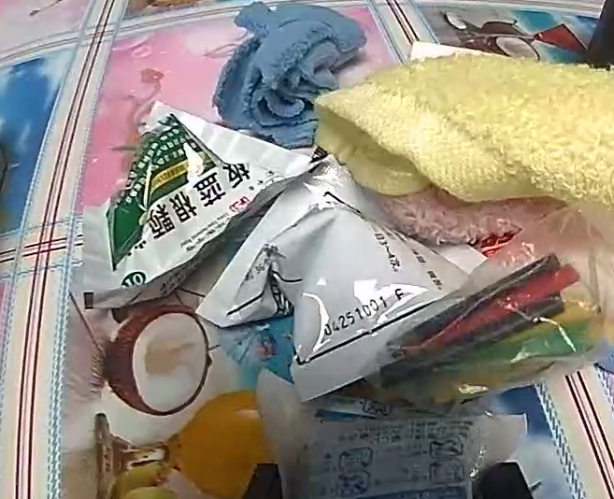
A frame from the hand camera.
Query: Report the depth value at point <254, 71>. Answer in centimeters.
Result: ~18.9 cm.
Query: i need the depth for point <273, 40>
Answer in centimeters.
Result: ~19.8 cm.
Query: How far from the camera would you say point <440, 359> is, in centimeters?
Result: ~11.6 cm.
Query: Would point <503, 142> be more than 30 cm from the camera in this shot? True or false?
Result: False.
